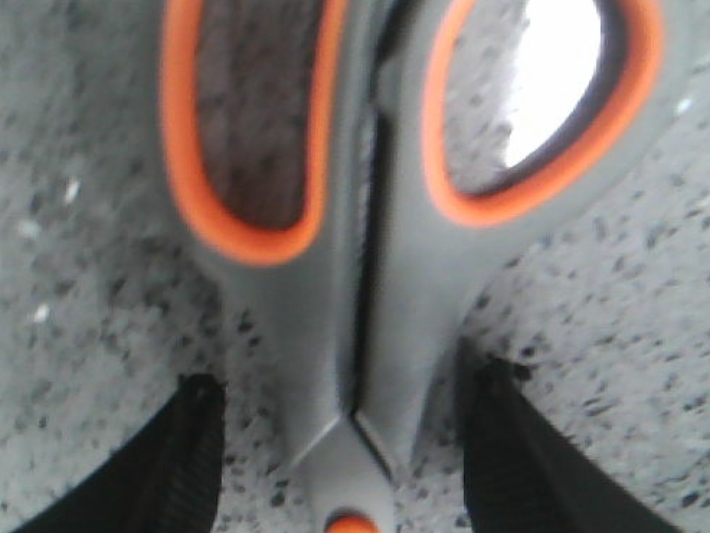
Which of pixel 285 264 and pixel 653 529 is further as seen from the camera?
pixel 285 264

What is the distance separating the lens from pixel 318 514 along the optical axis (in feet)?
0.41

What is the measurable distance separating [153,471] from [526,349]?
0.07 m

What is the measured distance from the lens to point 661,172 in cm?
11.0

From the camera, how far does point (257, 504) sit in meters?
0.13

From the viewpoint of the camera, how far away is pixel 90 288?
4.79 inches

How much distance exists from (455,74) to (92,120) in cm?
5.8

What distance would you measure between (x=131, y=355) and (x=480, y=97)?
7.3 cm

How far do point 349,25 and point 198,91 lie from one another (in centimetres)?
2.8

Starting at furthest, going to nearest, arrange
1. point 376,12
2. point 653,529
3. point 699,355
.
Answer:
point 699,355, point 376,12, point 653,529

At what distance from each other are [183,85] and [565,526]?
7.7cm

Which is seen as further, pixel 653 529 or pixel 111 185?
pixel 111 185

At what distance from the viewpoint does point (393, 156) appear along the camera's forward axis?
102mm

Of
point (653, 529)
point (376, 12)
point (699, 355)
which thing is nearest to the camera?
point (653, 529)

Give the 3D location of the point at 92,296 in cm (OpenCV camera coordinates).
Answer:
(-4.5, 0.5, 12.2)

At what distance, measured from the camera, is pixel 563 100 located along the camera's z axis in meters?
0.11

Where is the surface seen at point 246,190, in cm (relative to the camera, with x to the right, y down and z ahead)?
(-1.8, -1.2, 11.5)

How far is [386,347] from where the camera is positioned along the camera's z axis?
0.374ft

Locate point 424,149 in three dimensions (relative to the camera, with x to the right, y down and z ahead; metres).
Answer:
(0.010, -0.017, 0.102)

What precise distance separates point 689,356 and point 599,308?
1.7cm

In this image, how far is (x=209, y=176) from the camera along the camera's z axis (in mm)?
114

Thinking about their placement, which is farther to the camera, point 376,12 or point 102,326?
point 102,326

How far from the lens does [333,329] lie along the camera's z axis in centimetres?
11.2
